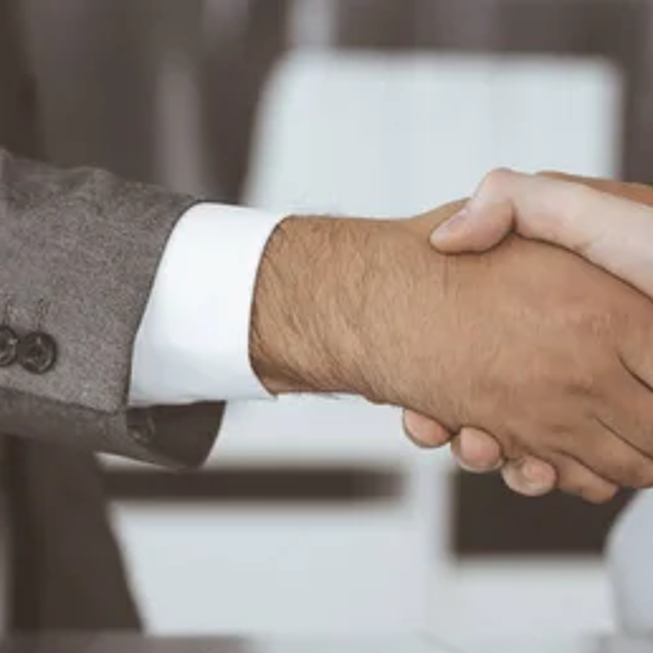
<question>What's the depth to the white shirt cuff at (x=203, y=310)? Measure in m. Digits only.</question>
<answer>1.22</answer>
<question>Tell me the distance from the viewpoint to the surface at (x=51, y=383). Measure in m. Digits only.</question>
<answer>1.21</answer>
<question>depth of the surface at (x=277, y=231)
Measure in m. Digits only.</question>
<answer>1.24</answer>
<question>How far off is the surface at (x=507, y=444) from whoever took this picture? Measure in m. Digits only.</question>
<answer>1.30</answer>
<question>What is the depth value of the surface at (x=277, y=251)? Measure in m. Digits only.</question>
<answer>1.24</answer>
